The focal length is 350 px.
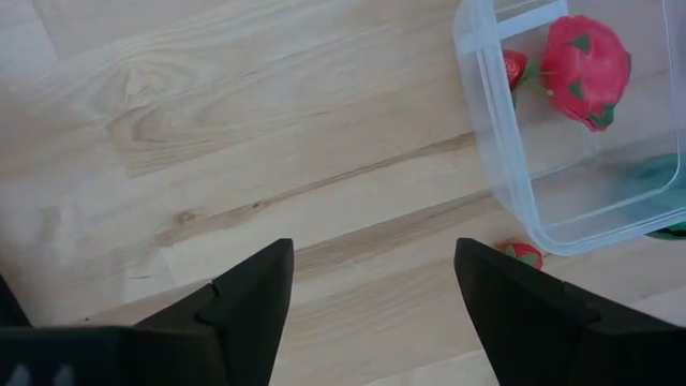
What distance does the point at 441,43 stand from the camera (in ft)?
0.823

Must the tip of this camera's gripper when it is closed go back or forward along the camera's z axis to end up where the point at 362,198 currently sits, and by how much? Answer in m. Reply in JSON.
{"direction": "forward", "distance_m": 0.163}

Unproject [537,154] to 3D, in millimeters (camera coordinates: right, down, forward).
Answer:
(151, -33, 271)

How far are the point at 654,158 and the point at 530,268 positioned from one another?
0.930 feet

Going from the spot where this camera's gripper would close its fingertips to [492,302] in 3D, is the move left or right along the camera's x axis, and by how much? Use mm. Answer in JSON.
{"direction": "right", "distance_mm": 26}

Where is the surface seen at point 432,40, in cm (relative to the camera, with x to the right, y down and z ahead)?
(6.3, -11.3, 25.0)

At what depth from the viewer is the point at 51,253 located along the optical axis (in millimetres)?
273

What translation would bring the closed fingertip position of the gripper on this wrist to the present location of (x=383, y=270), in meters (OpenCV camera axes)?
(0.021, 0.042, 0.177)

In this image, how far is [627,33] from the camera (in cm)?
25.4

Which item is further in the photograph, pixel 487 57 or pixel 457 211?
pixel 457 211

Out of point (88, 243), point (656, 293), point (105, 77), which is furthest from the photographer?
point (656, 293)

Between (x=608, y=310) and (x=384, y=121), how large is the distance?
0.703 feet

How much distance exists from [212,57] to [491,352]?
0.818 ft

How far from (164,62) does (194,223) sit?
0.394 feet

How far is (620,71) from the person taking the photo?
212 mm

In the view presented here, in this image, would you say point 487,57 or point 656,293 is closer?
point 487,57

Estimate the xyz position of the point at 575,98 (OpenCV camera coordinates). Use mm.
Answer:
(149, -64, 223)

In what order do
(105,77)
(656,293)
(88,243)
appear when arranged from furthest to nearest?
1. (656,293)
2. (88,243)
3. (105,77)

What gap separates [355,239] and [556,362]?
0.718ft

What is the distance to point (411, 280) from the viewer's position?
11.38 inches

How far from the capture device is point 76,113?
0.823 feet

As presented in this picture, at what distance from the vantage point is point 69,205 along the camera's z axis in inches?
10.43

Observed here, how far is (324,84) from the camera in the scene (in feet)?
0.832

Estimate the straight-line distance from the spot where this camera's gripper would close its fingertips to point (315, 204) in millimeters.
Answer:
167

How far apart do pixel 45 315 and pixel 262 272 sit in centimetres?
31.7

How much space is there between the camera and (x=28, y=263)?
0.274m
